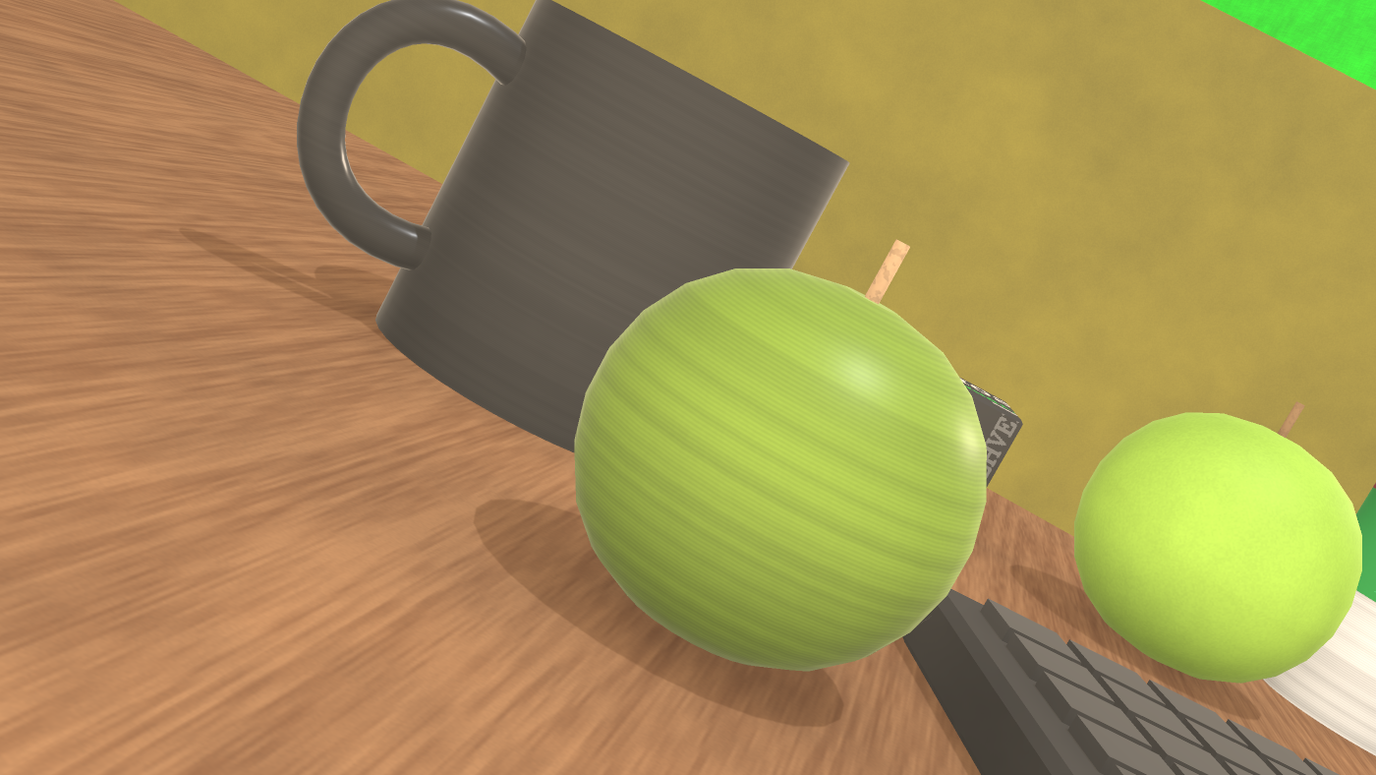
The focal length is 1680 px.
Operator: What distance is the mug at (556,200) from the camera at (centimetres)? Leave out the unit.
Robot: 34
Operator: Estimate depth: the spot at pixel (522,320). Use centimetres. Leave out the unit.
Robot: 34
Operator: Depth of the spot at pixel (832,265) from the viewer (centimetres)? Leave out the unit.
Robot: 91
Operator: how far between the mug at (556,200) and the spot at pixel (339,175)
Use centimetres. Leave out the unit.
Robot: 5
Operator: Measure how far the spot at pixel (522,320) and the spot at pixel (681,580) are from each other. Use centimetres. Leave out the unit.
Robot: 11
